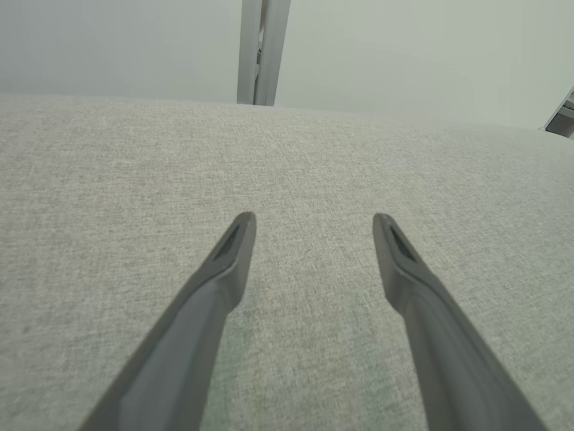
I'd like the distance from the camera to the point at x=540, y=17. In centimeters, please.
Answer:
61.3 cm
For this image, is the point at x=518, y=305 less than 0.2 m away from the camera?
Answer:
Yes
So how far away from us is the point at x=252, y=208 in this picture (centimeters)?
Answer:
16.1 cm
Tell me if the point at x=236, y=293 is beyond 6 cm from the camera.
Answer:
Yes
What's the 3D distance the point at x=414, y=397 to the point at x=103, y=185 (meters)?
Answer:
0.174 m
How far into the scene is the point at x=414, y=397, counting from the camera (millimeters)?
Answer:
105 mm
